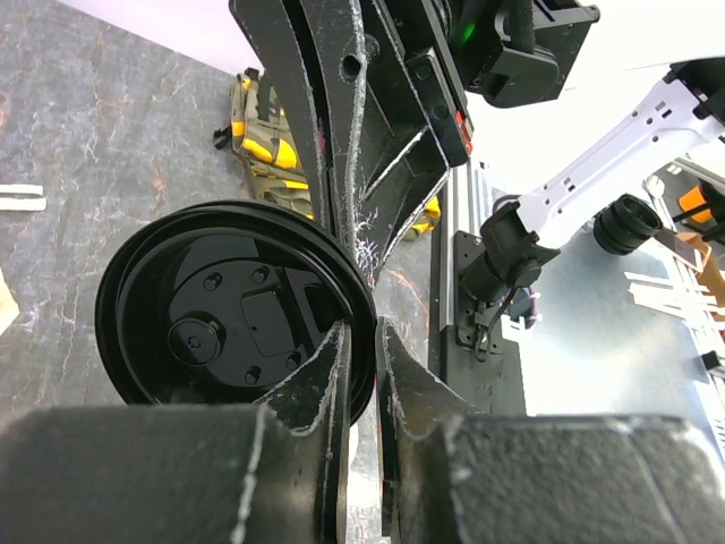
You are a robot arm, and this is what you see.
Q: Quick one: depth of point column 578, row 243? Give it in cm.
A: 81.6
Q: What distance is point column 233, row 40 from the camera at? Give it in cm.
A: 69.3
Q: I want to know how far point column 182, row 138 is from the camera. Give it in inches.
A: 23.0
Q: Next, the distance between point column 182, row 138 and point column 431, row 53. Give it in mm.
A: 503
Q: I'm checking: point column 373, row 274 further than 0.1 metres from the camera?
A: Yes
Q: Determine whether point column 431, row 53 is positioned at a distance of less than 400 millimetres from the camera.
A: Yes
